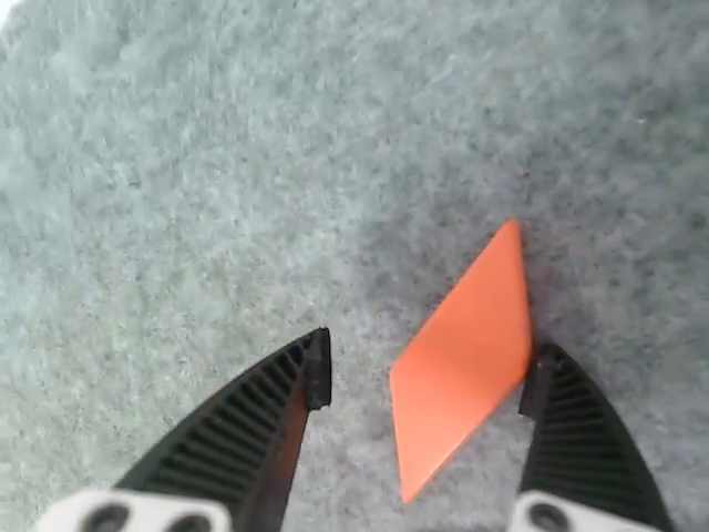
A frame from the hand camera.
Depth estimate for the spot at pixel (216,489), please. Measure in millimetres. Number only.
Answer:
80
What's the camera's distance to the grey carpet at (166,166)? Measure in millimetres. Number only.
Answer:
176
I'd like to know the distance between the grey carpet at (166,166) and the spot at pixel (574,207). Measure in millimetres. Number only.
Answer:
135
Does the camera see the spot at pixel (271,248) at a greater distance than the spot at pixel (423,294)?
Answer:
yes
Which of the two, the spot at pixel (286,201) or the spot at pixel (499,460), is further from the camera?
Answer:
spot at pixel (286,201)
please estimate depth for the spot at pixel (574,207)
Measure in millimetres. Number only.
Answer:
113
